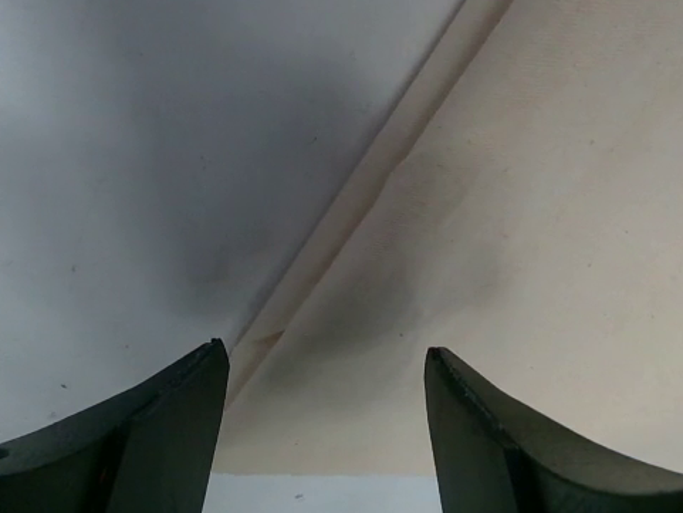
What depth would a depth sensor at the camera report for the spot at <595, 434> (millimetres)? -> around 263 mm
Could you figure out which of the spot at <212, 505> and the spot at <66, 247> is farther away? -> the spot at <212, 505>
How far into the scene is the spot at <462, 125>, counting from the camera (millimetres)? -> around 158 mm
